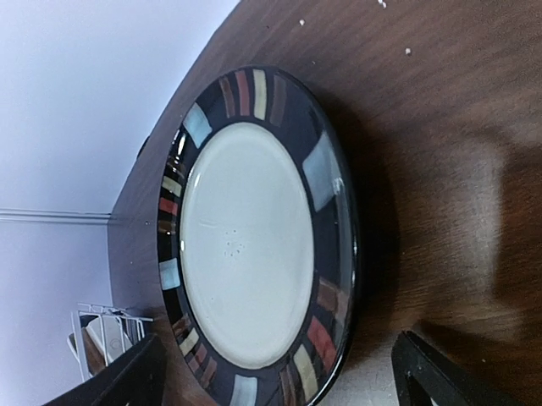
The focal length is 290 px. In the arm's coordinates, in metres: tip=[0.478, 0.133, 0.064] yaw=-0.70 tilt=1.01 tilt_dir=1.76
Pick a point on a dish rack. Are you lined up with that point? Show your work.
Dish rack: pixel (112, 330)
Going straight down, the gripper lands at: (279, 354)
Gap right in the picture ≈ -0.332 m
Gap up in the picture ≈ -0.082 m (measured parallel to the ground, though from here the point appears above the landing spot)
Picture right, in the arm's axes = (cos(yaw), sin(yaw)) = (cos(-0.70), sin(-0.70)) = (0.765, -0.644)
Picture up, in the arm's axes = (-sin(yaw), cos(yaw)) = (0.644, 0.765)
Move = gap right * picture right + gap up * picture up = -0.332 * (0.765, -0.644) + (-0.082) * (0.644, 0.765) = (-0.307, 0.151) m
Target = tip + move = (0.478, 0.133) + (-0.307, 0.151) = (0.171, 0.284) m
Length of the move = sqrt((-0.307)^2 + 0.151^2) = 0.342 m
Lined up (within 0.02 m)? 0.342 >= 0.02, so no
